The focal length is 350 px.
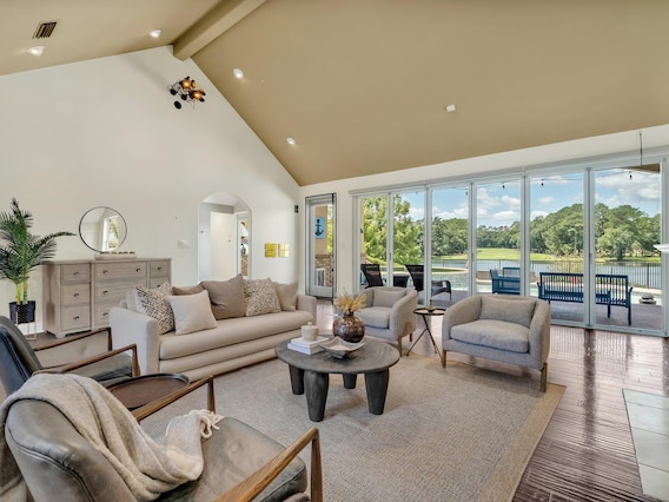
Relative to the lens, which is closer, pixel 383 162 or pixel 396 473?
pixel 396 473

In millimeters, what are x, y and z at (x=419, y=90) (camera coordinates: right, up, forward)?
(1288, 2438, 5422)

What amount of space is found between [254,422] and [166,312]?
137cm

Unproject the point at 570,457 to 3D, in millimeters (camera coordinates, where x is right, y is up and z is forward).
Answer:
(1362, -1194, 2097)

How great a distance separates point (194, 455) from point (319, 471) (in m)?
0.48

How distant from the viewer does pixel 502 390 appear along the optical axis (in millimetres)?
3047

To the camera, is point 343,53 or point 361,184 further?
point 361,184

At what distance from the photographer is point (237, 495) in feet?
3.32

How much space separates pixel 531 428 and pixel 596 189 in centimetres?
447

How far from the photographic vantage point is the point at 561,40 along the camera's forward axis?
13.7 feet

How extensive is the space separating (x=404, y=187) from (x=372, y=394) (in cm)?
534

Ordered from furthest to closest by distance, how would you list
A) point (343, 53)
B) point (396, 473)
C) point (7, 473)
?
point (343, 53) > point (396, 473) > point (7, 473)

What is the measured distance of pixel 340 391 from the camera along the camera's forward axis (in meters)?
2.98

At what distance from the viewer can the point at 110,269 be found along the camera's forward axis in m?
5.08

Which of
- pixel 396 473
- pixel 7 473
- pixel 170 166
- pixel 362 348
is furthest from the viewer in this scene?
pixel 170 166

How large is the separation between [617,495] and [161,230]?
21.3ft

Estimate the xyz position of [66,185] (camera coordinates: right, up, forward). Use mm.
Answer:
(-3975, 969, 5120)

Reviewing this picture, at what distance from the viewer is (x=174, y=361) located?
2923 mm

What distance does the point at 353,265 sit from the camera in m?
8.02

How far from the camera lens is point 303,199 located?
29.4ft

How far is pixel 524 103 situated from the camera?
5.09 meters

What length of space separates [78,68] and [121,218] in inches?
89.9

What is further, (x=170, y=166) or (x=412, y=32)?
(x=170, y=166)
